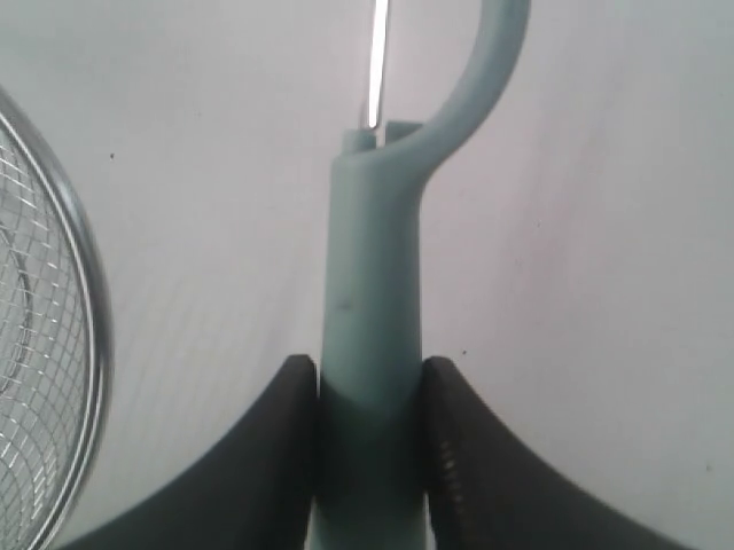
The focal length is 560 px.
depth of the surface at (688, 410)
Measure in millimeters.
It's roughly 225 millimeters from the lens.
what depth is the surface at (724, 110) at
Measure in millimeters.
It's roughly 215 millimeters from the lens.
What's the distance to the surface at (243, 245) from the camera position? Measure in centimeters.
20.7 centimeters.
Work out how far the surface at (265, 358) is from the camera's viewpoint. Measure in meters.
Approximately 0.211 meters.
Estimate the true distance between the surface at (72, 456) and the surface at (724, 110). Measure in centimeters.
Estimated: 24.6 centimeters.
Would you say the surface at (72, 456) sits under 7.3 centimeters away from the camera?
no
